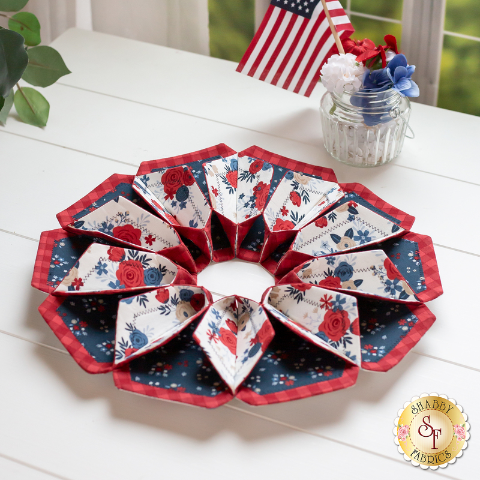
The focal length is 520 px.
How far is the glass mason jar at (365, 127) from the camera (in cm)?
93.8
